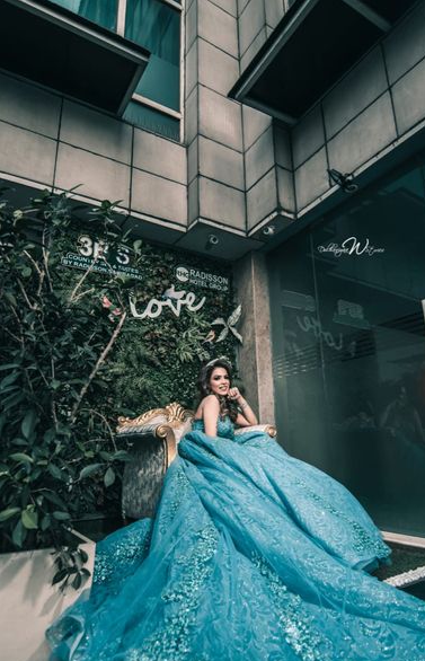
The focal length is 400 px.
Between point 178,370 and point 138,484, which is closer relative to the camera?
point 138,484

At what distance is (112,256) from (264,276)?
3036 millimetres

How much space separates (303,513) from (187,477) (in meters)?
0.76

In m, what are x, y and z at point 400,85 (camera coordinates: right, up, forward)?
(1.67, 2.16, 3.54)

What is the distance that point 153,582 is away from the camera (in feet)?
5.81

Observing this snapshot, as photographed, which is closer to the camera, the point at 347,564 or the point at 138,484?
the point at 347,564

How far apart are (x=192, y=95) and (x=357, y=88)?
222 centimetres

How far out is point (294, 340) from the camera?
15.4ft

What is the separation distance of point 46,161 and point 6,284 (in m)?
2.65

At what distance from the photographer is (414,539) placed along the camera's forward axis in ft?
9.74

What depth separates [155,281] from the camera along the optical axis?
494 centimetres

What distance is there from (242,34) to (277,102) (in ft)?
6.46

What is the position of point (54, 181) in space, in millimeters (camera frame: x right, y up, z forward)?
(-1588, 1505, 4182)

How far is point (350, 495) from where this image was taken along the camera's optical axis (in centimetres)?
272

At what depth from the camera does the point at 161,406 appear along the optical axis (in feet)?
14.9

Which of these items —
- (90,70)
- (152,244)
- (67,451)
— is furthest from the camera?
(152,244)

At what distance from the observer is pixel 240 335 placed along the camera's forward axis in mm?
5208

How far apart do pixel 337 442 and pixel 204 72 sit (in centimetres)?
483

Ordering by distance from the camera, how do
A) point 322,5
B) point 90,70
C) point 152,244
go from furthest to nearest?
point 152,244 > point 90,70 > point 322,5

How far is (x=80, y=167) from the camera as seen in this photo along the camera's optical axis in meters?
4.34

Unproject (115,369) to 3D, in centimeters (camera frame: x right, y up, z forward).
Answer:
(-99, -40, 415)

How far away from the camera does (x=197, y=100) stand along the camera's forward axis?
16.7 ft

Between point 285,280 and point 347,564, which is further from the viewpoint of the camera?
point 285,280
